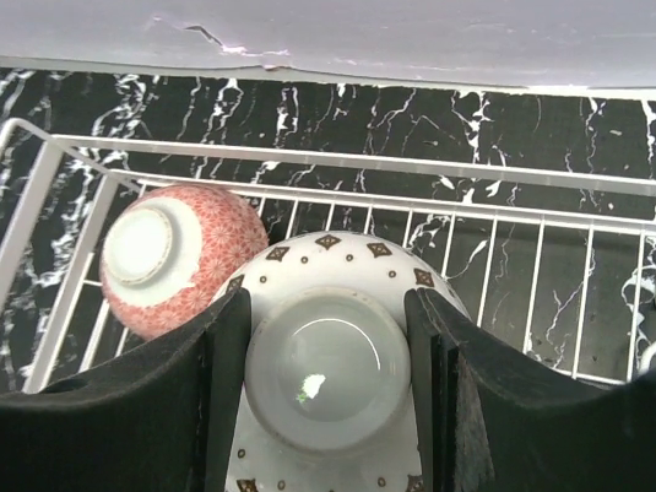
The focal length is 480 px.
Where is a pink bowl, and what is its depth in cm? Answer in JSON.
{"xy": [182, 238], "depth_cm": 28.3}
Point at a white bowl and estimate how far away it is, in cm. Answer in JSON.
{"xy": [324, 455], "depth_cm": 12.9}
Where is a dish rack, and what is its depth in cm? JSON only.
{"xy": [59, 146], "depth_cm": 31.9}
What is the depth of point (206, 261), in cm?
28.4
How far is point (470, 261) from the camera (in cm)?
33.2
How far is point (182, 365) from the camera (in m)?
0.086
